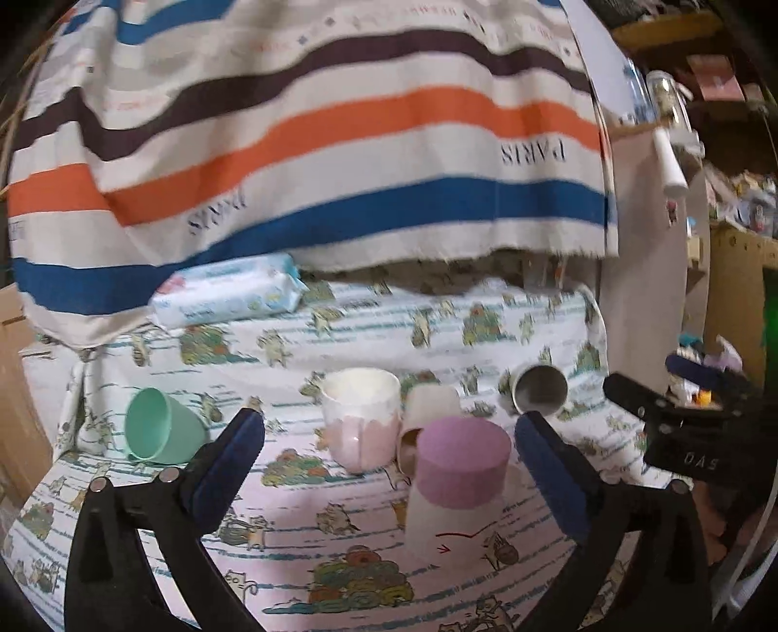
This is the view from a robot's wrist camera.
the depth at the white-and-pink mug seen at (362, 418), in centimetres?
About 26.8 centimetres
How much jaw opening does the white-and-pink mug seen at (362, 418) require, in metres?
About 0.075 metres
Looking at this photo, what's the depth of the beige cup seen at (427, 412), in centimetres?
About 29.2 centimetres
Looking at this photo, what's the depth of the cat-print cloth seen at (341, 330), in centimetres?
About 37.3 centimetres
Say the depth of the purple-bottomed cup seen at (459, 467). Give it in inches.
About 6.2 inches
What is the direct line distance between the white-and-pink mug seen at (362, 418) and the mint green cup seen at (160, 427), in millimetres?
About 272 millimetres
